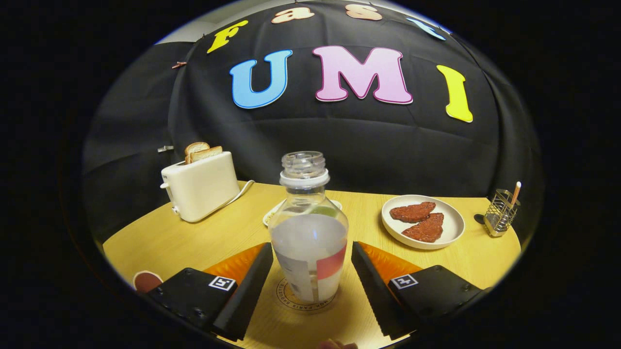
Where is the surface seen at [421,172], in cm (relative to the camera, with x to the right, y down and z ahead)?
(37.9, -3.3, 47.2)

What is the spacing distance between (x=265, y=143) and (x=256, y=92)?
24.6cm

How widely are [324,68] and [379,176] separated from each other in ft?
1.578

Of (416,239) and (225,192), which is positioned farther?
(225,192)

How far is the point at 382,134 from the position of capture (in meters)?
0.464

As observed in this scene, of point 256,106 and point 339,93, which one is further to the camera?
point 256,106

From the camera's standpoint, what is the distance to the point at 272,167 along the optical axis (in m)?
0.602

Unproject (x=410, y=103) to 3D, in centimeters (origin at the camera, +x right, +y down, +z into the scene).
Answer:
(31.9, -29.7, 39.6)

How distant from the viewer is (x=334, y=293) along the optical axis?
0.135 m

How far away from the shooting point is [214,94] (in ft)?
1.775

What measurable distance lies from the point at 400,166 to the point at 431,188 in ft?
0.564

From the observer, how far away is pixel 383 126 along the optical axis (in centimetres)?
45.4

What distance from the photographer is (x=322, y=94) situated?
0.459 meters

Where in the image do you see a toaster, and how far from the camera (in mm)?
[200,186], 322 mm

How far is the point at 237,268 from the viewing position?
9.0 cm

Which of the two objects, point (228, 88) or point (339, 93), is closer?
point (339, 93)

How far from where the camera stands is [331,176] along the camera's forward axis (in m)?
0.557

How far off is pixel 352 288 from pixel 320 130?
0.500m

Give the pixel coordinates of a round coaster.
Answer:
(291, 299)
